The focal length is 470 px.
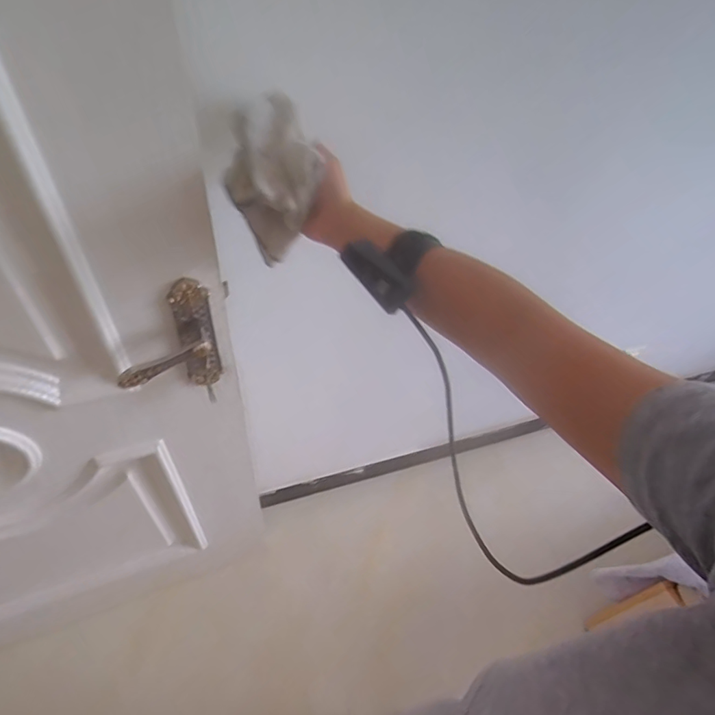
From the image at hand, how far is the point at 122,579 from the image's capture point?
1197 mm

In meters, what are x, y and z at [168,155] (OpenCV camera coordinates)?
(-0.190, -0.203, 0.477)

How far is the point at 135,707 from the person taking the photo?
119.3 centimetres

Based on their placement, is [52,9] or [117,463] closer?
[52,9]

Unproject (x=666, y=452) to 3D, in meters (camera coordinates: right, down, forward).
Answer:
(0.147, 0.045, 0.225)

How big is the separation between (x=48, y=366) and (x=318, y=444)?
1.14 meters

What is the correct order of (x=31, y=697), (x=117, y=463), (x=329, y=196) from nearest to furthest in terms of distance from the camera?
1. (x=329, y=196)
2. (x=117, y=463)
3. (x=31, y=697)

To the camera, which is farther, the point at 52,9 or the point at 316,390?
the point at 316,390

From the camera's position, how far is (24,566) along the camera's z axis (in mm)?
1024

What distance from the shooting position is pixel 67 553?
1.08 metres

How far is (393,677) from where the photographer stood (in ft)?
4.09

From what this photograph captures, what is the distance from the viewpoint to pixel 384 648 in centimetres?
127.8

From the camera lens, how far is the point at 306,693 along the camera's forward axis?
122.7 centimetres

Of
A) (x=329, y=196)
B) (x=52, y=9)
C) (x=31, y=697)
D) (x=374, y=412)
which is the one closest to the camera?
(x=52, y=9)

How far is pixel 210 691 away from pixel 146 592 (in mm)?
306

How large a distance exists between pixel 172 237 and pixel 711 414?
51.8 cm

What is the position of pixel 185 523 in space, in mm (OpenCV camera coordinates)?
(-375, 363, 1036)

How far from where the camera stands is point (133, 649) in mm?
1229

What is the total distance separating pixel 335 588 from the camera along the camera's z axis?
132.2 centimetres

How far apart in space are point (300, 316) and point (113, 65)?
3.680 feet

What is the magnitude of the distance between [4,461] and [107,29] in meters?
0.62

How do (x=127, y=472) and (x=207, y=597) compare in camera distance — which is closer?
(x=127, y=472)

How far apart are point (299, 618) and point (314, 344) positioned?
80.0cm
